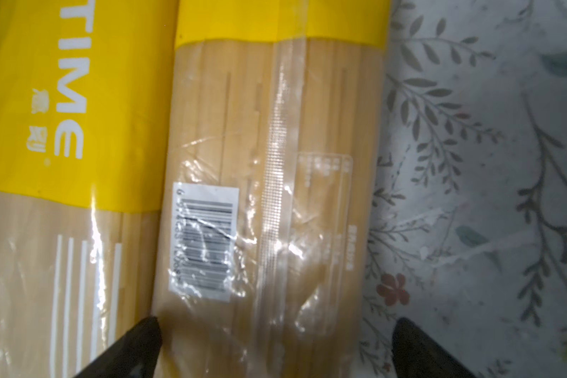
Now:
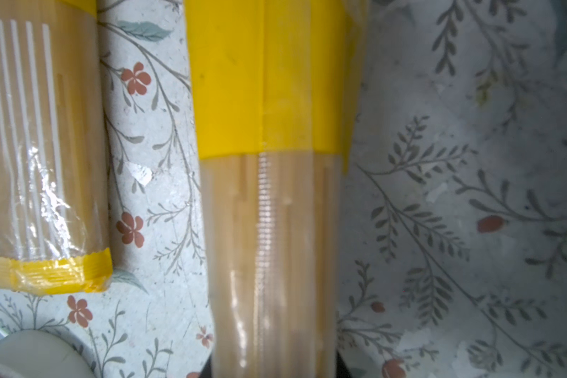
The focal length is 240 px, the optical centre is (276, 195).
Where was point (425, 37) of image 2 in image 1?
[512, 285]
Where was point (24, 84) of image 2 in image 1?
[84, 304]
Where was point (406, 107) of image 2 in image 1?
[489, 348]
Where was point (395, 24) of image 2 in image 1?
[482, 266]
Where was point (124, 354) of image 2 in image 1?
out of view
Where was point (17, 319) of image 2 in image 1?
out of view
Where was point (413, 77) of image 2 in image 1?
[498, 321]
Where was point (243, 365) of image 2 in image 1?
moved
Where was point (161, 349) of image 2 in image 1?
out of view
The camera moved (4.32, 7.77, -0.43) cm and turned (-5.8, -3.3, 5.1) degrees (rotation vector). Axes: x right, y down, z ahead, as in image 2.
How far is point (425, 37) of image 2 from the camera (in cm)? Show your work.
Same point in image 1: (512, 285)
Lens distortion: small, but non-square pixels can throw off triangulation
Depth by eye ~ 10.0 cm
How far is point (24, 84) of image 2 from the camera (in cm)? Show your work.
Same point in image 1: (84, 304)
Lens distortion: small, but non-square pixels can throw off triangulation
Depth by eye ~ 10.0 cm
